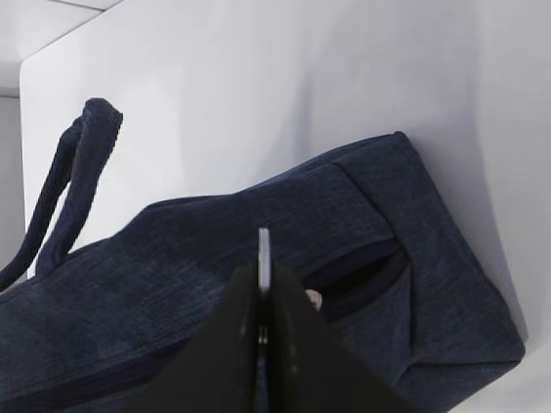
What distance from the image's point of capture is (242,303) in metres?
0.096

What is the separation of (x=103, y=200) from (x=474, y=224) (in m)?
0.479

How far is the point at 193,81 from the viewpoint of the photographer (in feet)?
1.492

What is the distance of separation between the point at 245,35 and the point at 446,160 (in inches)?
8.19

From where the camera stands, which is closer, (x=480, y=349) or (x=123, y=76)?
(x=480, y=349)

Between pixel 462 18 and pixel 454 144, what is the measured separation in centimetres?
6.8

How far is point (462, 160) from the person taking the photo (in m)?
0.269

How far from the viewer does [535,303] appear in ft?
0.826

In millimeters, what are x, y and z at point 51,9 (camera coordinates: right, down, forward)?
(-275, -242, 583)

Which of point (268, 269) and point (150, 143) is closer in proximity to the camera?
point (268, 269)

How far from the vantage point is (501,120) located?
9.91 inches

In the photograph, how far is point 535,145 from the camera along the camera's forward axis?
240 millimetres

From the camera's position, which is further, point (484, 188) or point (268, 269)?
point (484, 188)

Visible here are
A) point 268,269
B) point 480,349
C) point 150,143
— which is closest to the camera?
point 268,269

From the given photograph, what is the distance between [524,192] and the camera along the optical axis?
0.247m

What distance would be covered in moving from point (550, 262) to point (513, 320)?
1.50 inches

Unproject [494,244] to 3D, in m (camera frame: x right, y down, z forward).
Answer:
(0.117, 0.020, 0.261)

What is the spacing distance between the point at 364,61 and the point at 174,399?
282 millimetres

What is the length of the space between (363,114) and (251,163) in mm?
118

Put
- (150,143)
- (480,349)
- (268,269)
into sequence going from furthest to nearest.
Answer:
(150,143) → (480,349) → (268,269)

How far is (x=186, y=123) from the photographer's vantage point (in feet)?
1.532

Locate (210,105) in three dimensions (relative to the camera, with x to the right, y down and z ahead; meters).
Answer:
(-0.060, -0.092, 0.437)

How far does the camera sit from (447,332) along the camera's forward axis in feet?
0.755
